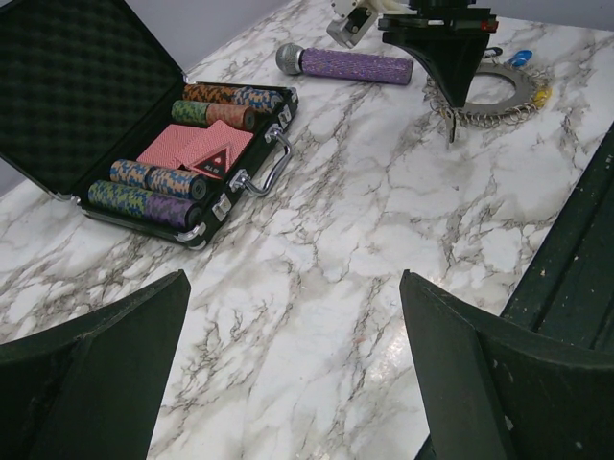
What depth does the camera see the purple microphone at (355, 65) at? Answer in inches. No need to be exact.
That's 24 in.
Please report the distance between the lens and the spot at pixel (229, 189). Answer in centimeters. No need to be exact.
I'd estimate 47 cm.
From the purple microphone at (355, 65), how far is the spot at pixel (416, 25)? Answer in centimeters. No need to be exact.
My estimate is 26 cm.
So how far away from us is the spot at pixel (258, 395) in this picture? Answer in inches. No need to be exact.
That's 14 in.
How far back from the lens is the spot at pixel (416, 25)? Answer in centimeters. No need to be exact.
35 cm from the camera.
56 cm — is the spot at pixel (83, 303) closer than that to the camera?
Yes.
